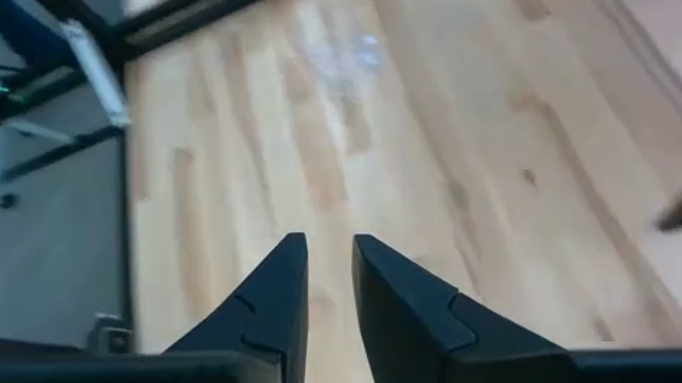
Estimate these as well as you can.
> Work out how far pixel (580,68) is from the camera's viewpoint. Answer in centimetres. Answer in JSON.
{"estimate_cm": 48.3}
> the depth at pixel (194,201)? Answer in centimetres. Answer in JSON.
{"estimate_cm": 55.3}
> distance pixel (376,145) and pixel (58,304)
Answer in centimetres. Answer in JSON.
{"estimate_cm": 147.8}
> What's the camera's distance to pixel (235,76)? Answer in centimetres. Answer in JSON.
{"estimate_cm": 60.3}
